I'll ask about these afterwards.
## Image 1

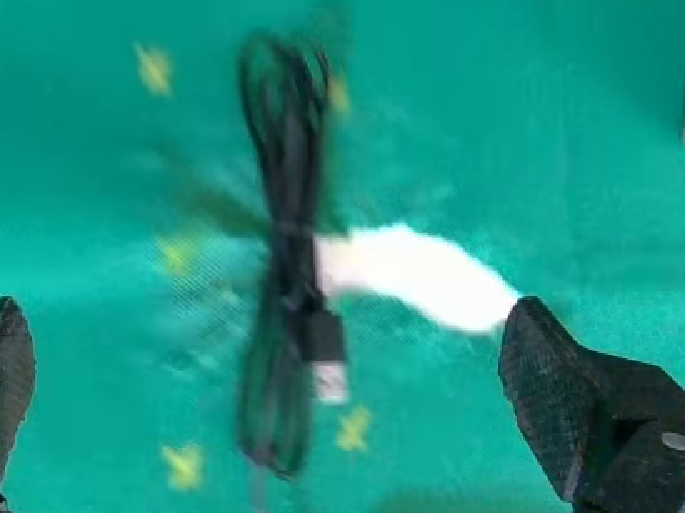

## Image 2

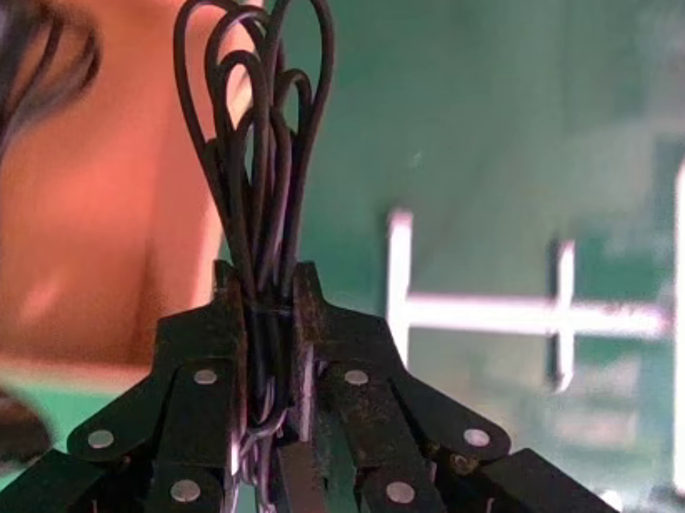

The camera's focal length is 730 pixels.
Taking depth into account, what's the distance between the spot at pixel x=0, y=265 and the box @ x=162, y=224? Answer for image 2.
roughly 11.3 cm
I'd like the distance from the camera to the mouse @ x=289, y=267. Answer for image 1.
26.3 cm or so.
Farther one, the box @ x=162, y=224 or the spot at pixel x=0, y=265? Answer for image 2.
It's the box @ x=162, y=224.
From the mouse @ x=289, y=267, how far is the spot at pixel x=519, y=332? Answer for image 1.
Roughly 12.5 cm.
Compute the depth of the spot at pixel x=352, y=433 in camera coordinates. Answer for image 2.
About 10.1 cm from the camera.
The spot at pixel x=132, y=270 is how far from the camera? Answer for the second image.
The depth is 45.4 cm.
